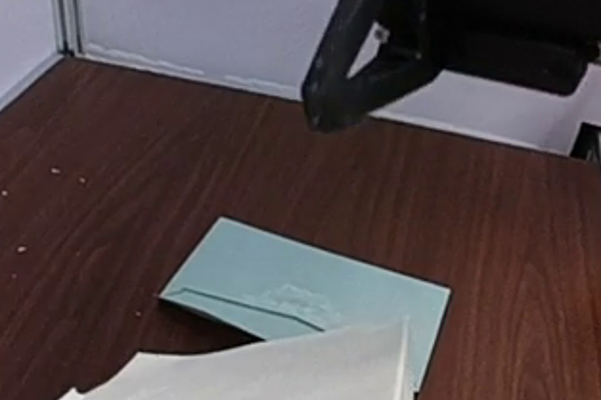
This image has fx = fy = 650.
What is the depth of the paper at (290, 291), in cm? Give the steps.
True span: about 21.8 cm
Opposite edges: (189, 258), (434, 340)
Span in pixels = sqrt((434 - 189)^2 + (340 - 258)^2) = 258 px
Depth = focal length * true span / span in pixels = 650 * 21.8 / 258 = 54.9 cm
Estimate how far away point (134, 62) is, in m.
0.81
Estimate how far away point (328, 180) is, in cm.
64.9
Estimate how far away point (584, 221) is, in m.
0.65
